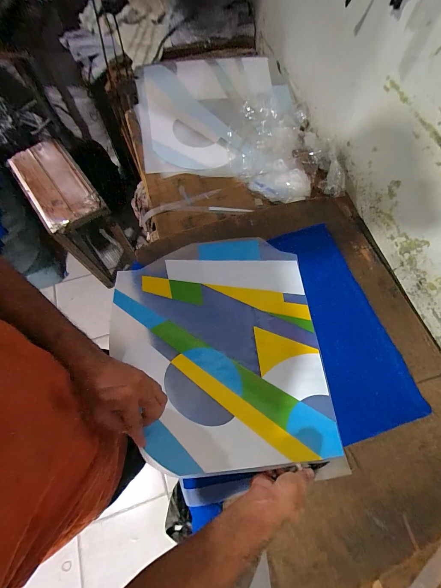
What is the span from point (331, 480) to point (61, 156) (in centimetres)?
143.2

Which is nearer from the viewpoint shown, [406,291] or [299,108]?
[406,291]

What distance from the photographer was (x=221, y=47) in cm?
101.7

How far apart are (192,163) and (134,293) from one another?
466mm

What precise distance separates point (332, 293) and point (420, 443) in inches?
13.90

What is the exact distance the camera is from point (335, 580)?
1.418ft

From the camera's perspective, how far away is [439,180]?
0.535 meters

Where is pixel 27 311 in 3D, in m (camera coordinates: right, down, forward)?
(-0.257, 0.024, 0.335)

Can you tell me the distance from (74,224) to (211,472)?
1.013m

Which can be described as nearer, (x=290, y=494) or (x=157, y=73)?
(x=290, y=494)

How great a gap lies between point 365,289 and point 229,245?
1.208ft

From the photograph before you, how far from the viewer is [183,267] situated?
0.643 meters

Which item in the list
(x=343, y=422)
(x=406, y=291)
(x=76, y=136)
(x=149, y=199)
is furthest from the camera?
(x=76, y=136)

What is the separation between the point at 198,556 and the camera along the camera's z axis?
0.300 m

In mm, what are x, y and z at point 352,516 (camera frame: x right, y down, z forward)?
(243, 412, 465)

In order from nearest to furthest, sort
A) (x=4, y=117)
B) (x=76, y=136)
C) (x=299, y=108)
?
(x=299, y=108)
(x=4, y=117)
(x=76, y=136)

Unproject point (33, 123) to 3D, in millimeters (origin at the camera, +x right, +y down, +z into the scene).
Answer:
(-1101, -1003, 1480)

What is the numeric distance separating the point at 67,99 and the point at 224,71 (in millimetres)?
1109

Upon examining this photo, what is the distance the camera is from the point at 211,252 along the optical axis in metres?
0.646

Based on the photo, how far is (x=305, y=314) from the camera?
0.606 meters

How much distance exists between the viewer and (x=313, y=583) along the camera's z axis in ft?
1.407

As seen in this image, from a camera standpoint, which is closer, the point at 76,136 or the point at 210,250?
the point at 210,250

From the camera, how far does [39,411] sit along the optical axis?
28.6 centimetres
